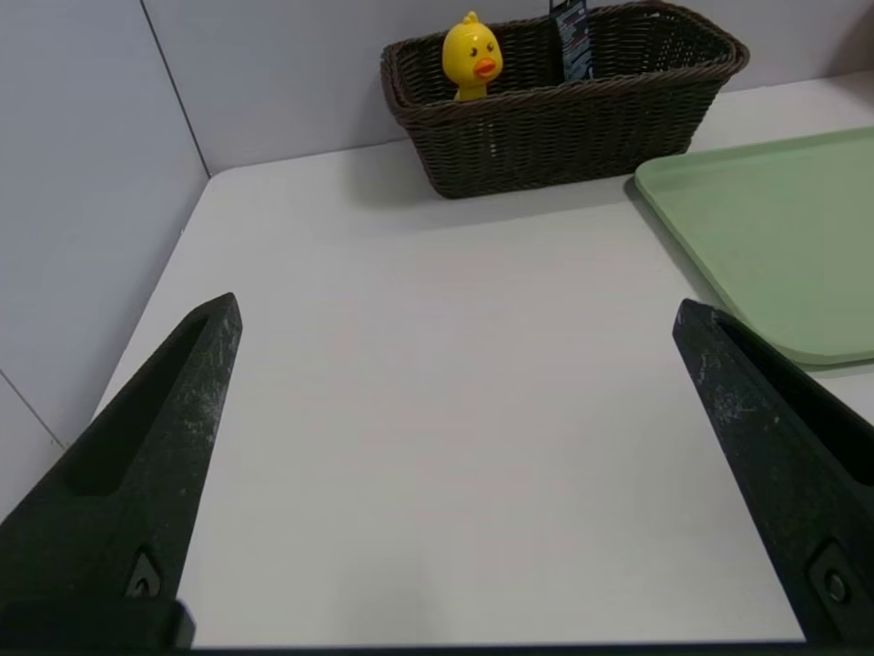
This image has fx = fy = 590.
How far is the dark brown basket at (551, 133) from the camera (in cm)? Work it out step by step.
Real size ≈ 26.4 cm
Edge pixels: (399, 123), (737, 71)
Size in pixels = sqrt((737 - 399)^2 + (123 - 71)^2) = 342 px
Distance from the camera = focal length * real size / size in pixels = 590 * 26.4 / 342 = 45.5 cm
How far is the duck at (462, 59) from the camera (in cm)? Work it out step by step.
Real size ≈ 5.2 cm
Edge pixels: (443, 68), (498, 45)
Size in pixels = sqrt((498 - 443)^2 + (68 - 45)^2) = 60 px
Distance from the camera = focal length * real size / size in pixels = 590 * 5.2 / 60 = 51.1 cm
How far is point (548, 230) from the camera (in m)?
0.49
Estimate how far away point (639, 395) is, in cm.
33.9
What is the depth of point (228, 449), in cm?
35.4
